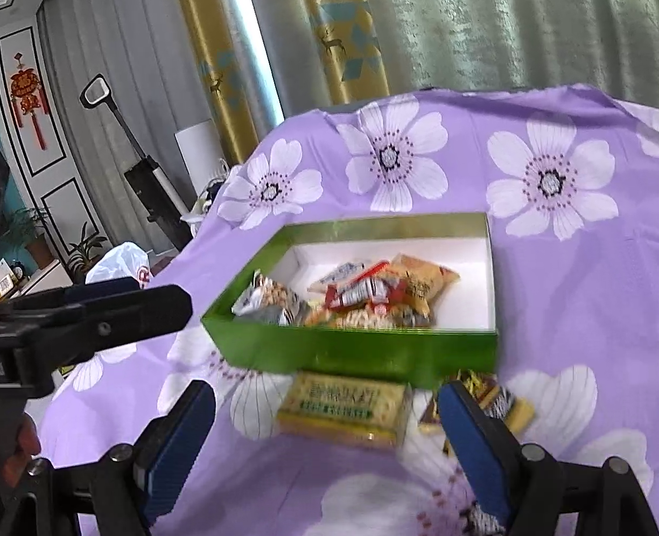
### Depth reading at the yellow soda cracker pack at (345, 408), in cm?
approx. 24.1 centimeters

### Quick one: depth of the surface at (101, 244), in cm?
approx. 208.7 centimeters

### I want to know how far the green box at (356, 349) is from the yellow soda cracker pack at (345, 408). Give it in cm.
approx. 4.8 centimeters

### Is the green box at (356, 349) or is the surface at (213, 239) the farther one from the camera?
the surface at (213, 239)

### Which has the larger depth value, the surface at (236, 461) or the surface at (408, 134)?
the surface at (408, 134)

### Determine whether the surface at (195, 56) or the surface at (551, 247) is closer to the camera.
the surface at (551, 247)

